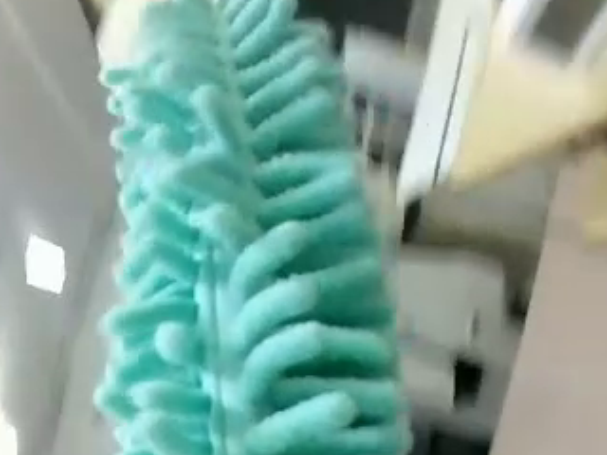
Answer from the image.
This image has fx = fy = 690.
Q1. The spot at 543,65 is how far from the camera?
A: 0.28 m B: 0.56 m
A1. B

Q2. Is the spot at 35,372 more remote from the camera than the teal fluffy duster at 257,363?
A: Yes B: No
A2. A

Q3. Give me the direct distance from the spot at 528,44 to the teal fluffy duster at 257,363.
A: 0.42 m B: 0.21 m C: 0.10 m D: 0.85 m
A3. A

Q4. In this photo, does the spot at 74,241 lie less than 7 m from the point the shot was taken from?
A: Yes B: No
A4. A

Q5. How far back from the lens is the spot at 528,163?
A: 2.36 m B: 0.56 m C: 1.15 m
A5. B

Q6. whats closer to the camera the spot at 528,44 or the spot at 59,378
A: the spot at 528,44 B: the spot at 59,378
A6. A

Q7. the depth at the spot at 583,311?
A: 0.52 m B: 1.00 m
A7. B

